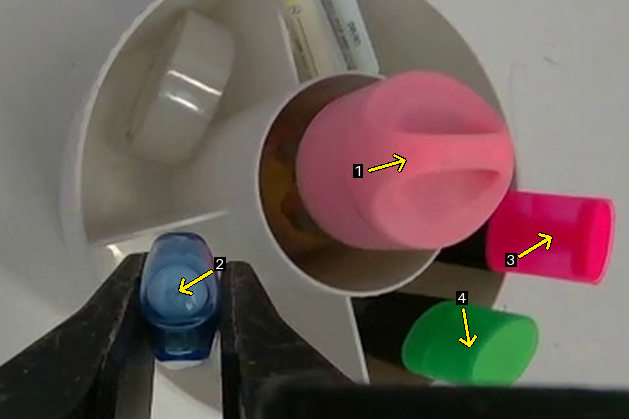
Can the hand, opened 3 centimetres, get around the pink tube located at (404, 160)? no
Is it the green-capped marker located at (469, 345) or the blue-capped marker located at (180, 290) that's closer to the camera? blue-capped marker
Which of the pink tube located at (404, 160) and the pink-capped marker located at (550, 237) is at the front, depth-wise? pink tube
